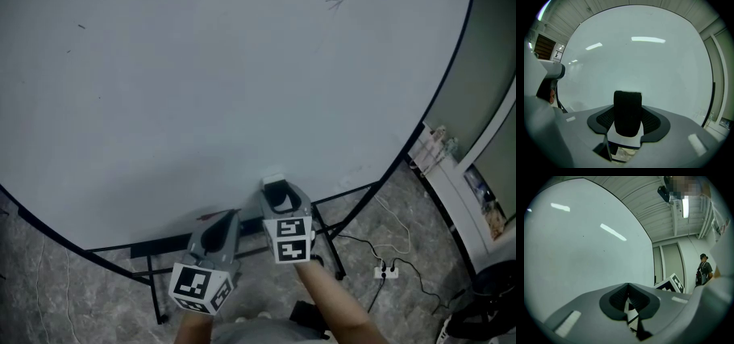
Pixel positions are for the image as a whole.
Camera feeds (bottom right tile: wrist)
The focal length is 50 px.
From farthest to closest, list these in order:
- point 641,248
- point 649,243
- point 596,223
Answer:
1. point 649,243
2. point 641,248
3. point 596,223

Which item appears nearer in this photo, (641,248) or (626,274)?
(626,274)

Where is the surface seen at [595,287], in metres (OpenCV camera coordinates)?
(-0.095, 0.079, 0.114)

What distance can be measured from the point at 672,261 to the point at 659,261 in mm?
474

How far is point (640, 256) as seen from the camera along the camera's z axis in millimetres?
335

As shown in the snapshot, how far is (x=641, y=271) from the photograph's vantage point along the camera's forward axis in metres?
0.32

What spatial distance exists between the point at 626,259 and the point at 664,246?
2160mm

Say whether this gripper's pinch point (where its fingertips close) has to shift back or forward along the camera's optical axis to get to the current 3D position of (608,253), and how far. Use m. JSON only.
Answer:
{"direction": "forward", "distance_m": 0.055}

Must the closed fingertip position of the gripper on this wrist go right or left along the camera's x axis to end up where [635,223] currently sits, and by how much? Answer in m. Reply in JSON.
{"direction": "right", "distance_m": 0.050}

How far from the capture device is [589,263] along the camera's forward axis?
0.376 ft

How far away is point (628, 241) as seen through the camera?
0.26 metres

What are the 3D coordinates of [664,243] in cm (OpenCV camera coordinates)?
(143.0, -64.4, 166.8)

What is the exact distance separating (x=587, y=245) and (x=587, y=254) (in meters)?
0.03

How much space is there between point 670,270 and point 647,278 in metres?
1.59

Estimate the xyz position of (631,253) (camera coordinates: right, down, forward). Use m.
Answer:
(0.015, -0.034, 0.266)

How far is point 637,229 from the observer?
1.229 ft

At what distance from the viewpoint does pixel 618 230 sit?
0.696ft

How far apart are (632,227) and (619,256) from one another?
0.854 ft

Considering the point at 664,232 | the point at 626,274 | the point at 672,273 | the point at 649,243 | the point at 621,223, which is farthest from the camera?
the point at 664,232

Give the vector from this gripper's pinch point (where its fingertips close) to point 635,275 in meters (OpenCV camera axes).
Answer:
(0.029, 0.035, 0.154)

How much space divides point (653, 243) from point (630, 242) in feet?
6.80

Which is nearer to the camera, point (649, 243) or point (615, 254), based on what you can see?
point (615, 254)

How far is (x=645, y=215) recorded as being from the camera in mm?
1117

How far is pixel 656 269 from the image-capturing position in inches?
65.16

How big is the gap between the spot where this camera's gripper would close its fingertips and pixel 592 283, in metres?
0.11

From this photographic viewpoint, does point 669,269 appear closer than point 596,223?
No

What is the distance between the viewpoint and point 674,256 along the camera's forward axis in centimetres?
139.5
